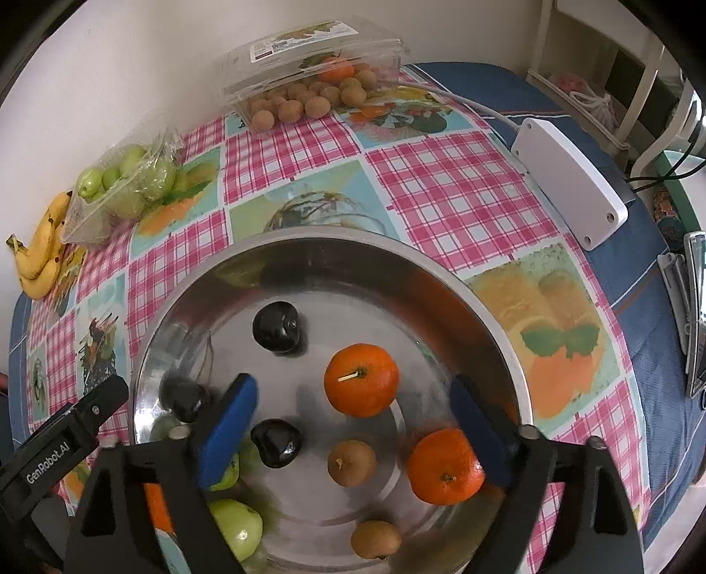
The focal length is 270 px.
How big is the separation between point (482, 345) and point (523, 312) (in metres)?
0.05

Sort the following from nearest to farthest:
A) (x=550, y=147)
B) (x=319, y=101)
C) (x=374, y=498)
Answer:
(x=374, y=498) < (x=550, y=147) < (x=319, y=101)

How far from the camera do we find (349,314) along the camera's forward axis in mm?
156

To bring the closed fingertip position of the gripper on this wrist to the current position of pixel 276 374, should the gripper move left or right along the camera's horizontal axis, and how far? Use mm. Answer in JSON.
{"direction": "left", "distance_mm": 45}

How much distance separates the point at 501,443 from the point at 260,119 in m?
0.30

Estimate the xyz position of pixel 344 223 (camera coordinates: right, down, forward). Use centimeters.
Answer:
(-0.5, -5.4, 17.8)

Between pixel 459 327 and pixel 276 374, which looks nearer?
pixel 459 327

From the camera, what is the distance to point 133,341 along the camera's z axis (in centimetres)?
17.2

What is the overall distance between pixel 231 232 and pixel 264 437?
14.9 centimetres

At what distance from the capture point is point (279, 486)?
12.9 centimetres

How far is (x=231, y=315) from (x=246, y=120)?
19.8 centimetres

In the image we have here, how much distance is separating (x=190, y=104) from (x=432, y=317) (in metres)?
0.38

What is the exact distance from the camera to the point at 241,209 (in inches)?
7.62

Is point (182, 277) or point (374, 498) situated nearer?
point (374, 498)

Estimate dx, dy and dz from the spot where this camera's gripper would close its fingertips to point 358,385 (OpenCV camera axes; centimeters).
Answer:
(0.2, 0.0, -1.2)

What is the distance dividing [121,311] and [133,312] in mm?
23

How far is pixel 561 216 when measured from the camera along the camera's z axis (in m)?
0.16

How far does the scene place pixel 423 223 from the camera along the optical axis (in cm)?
17.3

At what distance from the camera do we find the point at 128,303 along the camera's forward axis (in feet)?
0.60

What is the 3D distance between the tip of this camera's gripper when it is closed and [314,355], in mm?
33

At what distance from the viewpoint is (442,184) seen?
0.18 metres

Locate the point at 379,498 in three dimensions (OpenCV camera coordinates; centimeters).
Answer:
(1.5, 10.8, 12.2)

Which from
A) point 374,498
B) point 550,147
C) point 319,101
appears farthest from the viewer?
point 319,101

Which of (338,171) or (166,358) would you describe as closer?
(166,358)

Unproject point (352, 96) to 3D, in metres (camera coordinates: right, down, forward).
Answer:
(0.001, -0.207, 0.214)

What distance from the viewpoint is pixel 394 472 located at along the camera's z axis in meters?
0.13

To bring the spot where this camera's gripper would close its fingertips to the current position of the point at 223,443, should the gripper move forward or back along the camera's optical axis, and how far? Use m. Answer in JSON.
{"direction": "back", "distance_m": 0.056}
